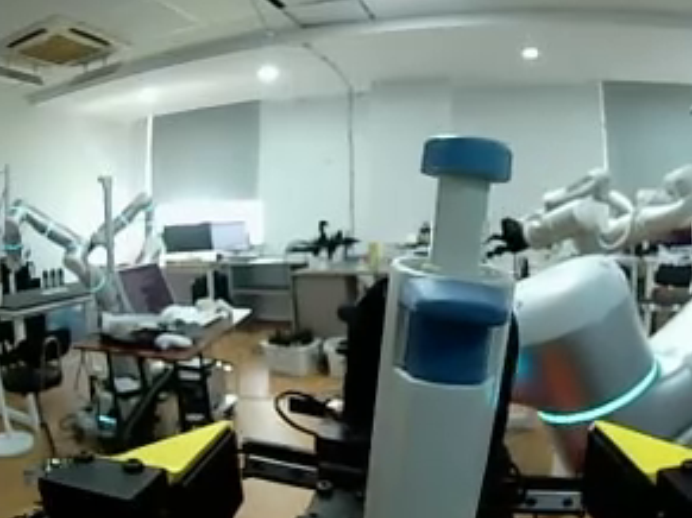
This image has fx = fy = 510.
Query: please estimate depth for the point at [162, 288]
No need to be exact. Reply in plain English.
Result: The point at [162, 288] sits about 7 ft away.
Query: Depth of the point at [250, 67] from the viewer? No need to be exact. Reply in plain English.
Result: Roughly 14 ft from the viewpoint.
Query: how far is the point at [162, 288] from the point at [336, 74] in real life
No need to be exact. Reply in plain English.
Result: ~10 ft
